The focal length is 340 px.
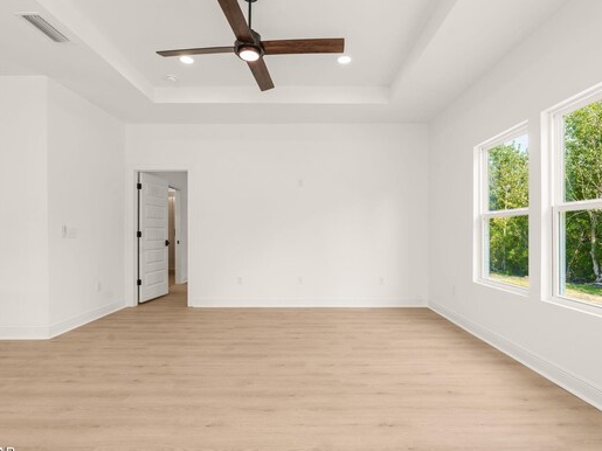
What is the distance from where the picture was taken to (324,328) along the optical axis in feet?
13.3

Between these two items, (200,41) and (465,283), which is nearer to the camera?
(200,41)

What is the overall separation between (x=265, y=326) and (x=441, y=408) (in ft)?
7.82

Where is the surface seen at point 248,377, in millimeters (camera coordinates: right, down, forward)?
(-416, 1211, 2694)

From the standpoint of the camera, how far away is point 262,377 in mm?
2695

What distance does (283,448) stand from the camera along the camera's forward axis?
5.99 ft

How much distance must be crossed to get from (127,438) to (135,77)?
3.70m

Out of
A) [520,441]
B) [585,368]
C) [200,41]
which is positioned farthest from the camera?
[200,41]

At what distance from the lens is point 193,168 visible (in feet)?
17.5

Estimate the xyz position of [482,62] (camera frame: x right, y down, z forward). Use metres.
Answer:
(1.78, -1.60, 3.32)

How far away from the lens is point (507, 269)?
11.3 feet

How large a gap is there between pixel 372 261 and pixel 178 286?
4.26m

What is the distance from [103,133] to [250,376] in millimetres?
4011

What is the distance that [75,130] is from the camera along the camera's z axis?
420cm

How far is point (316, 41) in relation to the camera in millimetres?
2498

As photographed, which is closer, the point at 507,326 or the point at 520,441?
the point at 520,441

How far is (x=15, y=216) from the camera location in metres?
3.71

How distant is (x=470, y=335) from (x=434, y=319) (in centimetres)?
72

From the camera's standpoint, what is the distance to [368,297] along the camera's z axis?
5.23 metres

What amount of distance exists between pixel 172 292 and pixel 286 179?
323cm

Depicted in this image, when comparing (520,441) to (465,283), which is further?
(465,283)

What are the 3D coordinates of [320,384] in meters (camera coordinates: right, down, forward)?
(0.15, 1.21, 2.56)

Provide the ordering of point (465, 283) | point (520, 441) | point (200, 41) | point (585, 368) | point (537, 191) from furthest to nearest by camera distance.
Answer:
point (465, 283) → point (200, 41) → point (537, 191) → point (585, 368) → point (520, 441)
